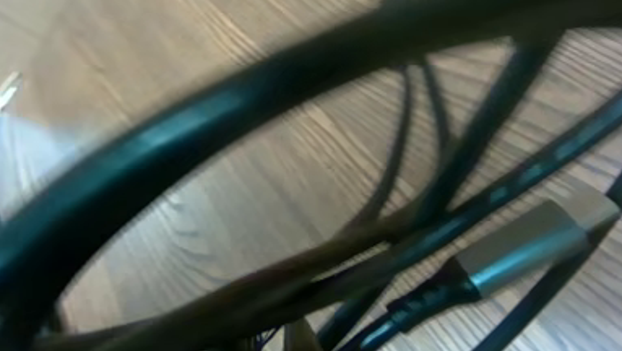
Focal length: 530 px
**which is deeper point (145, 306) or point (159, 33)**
Point (159, 33), I'd say.

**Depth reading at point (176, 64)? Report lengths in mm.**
Its depth is about 581mm.

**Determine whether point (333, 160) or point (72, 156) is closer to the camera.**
Point (333, 160) is closest.

